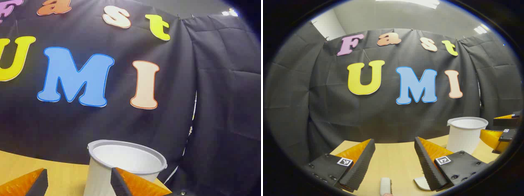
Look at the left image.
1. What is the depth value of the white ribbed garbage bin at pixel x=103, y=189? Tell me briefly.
The depth of the white ribbed garbage bin at pixel x=103, y=189 is 24.5 cm.
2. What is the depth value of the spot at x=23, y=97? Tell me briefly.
The depth of the spot at x=23, y=97 is 47.7 cm.
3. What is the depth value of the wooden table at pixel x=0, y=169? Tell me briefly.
The depth of the wooden table at pixel x=0, y=169 is 26.4 cm.
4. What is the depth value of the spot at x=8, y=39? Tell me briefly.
The depth of the spot at x=8, y=39 is 43.6 cm.
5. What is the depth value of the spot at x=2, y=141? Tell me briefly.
The depth of the spot at x=2, y=141 is 41.0 cm.
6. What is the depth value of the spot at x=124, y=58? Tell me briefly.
The depth of the spot at x=124, y=58 is 68.8 cm.
